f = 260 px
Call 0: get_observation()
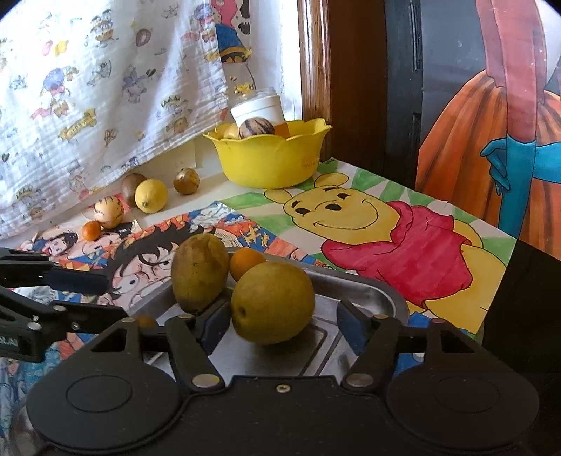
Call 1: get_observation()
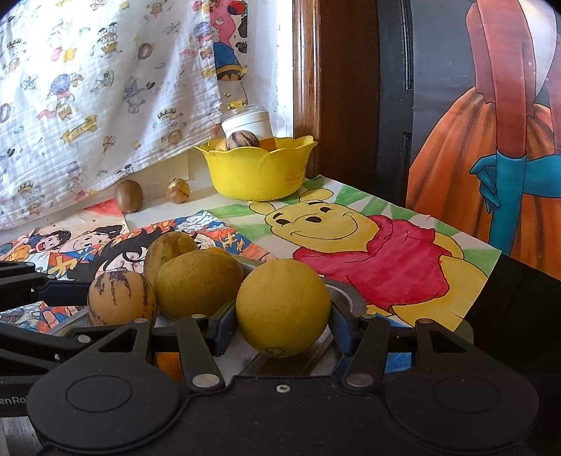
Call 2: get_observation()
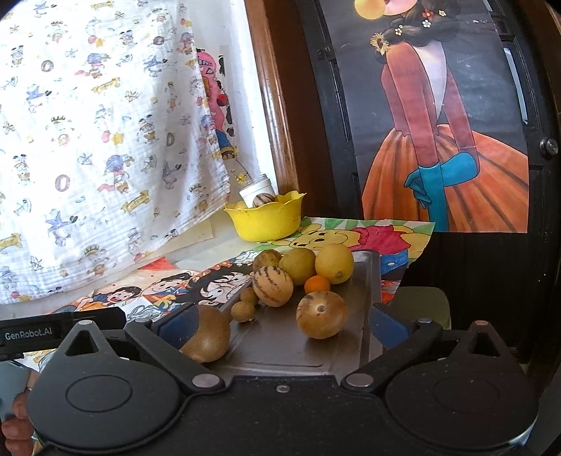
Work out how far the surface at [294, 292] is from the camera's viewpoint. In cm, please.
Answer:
Maybe 35.8 cm.
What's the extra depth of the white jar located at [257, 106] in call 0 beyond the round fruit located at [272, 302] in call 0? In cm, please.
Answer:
It's 21.9 cm farther away.
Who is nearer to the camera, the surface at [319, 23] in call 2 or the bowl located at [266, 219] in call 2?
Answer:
The bowl located at [266, 219] in call 2 is the nearer one.
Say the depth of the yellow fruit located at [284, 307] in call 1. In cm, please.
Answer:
Roughly 11.5 cm.
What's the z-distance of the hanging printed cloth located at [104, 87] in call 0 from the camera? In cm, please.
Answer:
Depth: 28.2 cm.
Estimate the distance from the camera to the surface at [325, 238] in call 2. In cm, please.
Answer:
It's 59.5 cm away.
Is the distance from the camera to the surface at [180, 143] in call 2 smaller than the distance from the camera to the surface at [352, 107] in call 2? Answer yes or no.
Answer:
Yes
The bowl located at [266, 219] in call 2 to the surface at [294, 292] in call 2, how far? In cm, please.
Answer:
Around 27.1 cm.
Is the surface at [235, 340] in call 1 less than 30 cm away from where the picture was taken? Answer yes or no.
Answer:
Yes
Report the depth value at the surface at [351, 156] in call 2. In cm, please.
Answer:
Roughly 84.2 cm.
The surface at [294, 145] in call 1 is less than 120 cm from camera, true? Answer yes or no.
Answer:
Yes
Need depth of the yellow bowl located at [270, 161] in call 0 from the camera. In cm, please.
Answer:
That's 36.3 cm.
